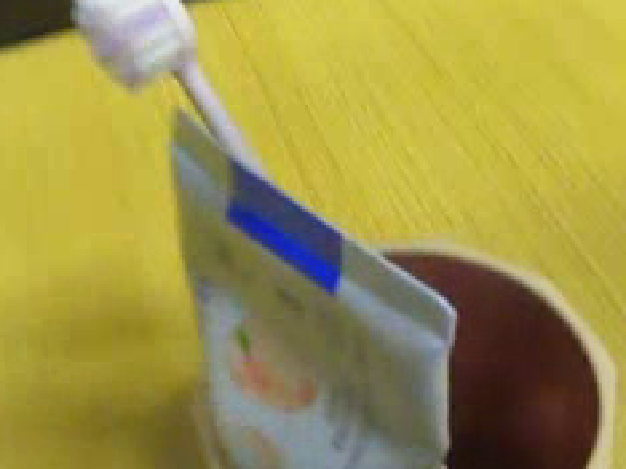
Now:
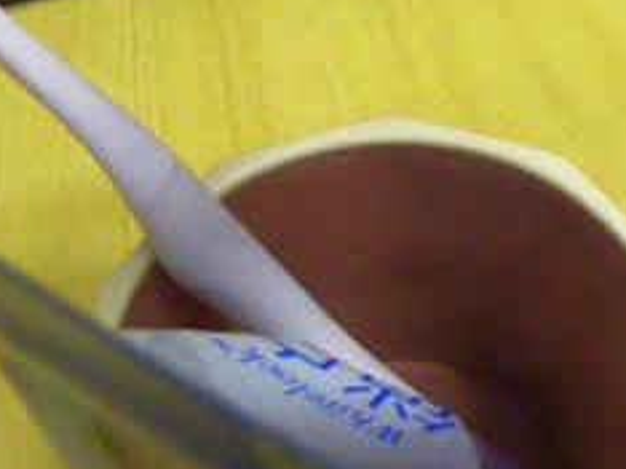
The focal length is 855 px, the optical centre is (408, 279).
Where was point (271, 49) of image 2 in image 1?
[307, 64]
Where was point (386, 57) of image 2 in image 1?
[420, 66]
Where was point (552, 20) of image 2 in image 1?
[563, 28]
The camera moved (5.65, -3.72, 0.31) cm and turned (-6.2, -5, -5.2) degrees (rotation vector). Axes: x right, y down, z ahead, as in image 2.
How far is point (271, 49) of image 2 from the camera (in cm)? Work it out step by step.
Same point in image 1: (307, 64)
Lens distortion: too large to triangulate
Estimated depth ≈ 34.9 cm
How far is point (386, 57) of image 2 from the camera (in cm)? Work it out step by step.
Same point in image 1: (420, 66)
Lens distortion: too large to triangulate
Estimated depth ≈ 34.6 cm
